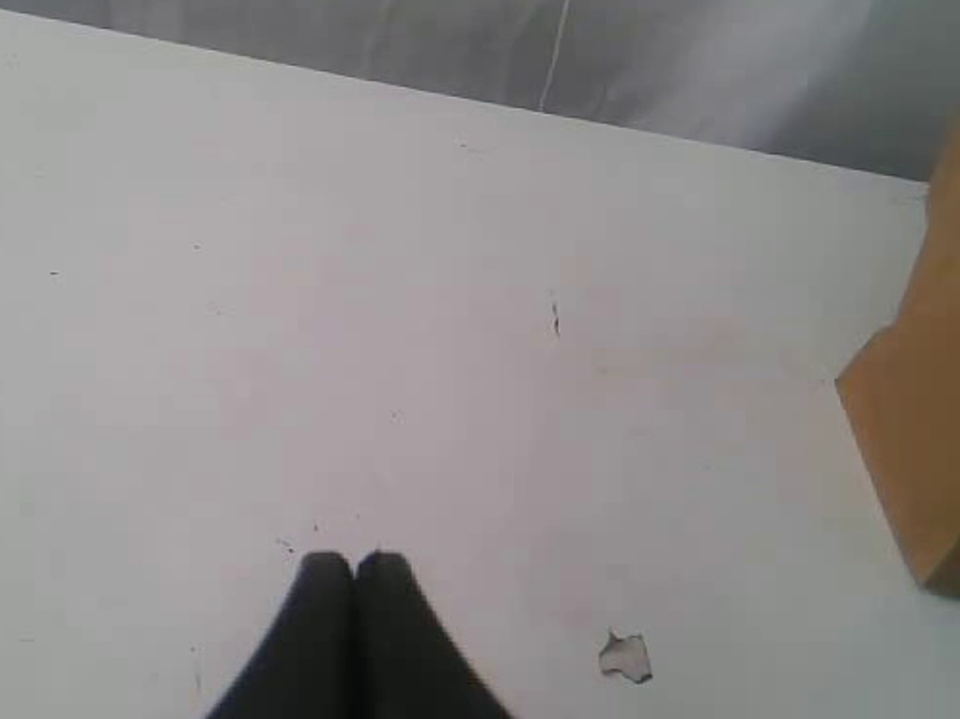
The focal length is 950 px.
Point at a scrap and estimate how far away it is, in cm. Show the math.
Location: (624, 660)
Edges: (597, 653), (649, 660)
Size in the image = sqrt((649 - 597)^2 + (660 - 653)^2) = 52 px
Actual size ≈ 2.0 cm
Distance = focal length * actual size / size in the image = 950 * 2.0 / 52 = 36.5 cm
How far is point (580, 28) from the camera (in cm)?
76.5
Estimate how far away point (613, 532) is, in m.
0.418
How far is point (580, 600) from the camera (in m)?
0.388
